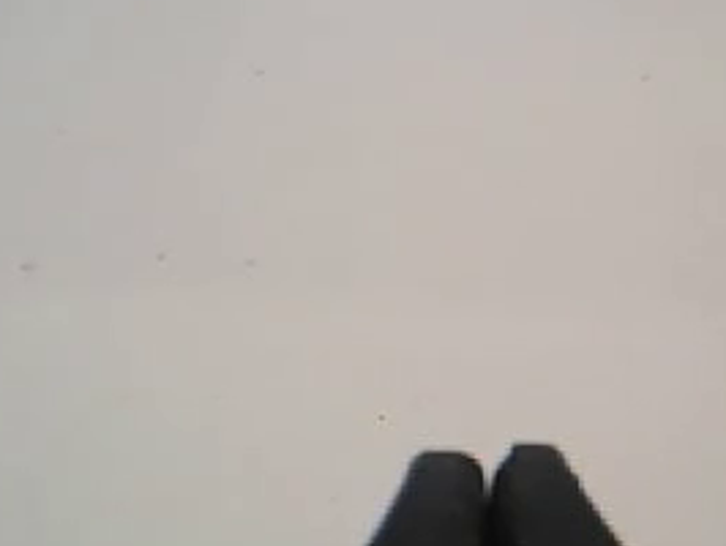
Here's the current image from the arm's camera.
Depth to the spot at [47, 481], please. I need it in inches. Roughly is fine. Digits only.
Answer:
15
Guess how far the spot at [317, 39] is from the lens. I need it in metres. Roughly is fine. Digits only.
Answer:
0.59
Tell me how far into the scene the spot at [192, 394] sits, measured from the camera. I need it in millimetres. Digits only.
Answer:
404
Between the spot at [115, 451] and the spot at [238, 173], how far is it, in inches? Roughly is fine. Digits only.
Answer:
6
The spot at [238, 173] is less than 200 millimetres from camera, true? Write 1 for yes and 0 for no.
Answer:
0
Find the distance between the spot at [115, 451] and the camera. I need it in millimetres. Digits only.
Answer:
385
